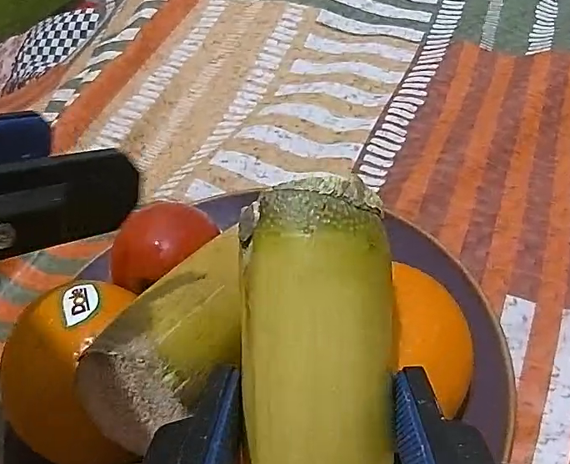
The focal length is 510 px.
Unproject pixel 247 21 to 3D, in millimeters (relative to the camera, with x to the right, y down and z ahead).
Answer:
(-28, -153, 353)

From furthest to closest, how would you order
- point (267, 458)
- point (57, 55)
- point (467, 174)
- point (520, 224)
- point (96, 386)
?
1. point (57, 55)
2. point (467, 174)
3. point (520, 224)
4. point (96, 386)
5. point (267, 458)

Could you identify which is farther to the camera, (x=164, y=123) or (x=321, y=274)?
(x=164, y=123)

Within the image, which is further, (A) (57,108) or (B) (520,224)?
(A) (57,108)

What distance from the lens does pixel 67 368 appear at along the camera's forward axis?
0.144 meters

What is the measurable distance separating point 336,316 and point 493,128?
0.192m

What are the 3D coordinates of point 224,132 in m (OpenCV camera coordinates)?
(-0.036, -0.060, 0.304)

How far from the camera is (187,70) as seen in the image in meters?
0.338

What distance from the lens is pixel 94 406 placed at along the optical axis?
0.406ft

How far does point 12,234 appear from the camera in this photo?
86mm

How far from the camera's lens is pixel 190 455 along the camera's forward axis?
0.085m

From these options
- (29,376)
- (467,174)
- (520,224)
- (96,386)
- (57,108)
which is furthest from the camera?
(57,108)

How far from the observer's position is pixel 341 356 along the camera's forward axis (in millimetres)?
104

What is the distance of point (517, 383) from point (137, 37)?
1.054ft

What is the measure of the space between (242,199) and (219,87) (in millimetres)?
122

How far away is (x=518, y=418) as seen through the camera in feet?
0.503

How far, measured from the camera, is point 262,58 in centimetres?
33.2

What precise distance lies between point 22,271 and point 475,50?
302mm

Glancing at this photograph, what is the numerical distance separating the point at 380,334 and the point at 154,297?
62mm

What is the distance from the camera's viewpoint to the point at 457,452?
0.268 feet

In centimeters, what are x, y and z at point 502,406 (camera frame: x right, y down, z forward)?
(6.9, 5.5, 14.7)

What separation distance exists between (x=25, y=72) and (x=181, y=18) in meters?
0.567
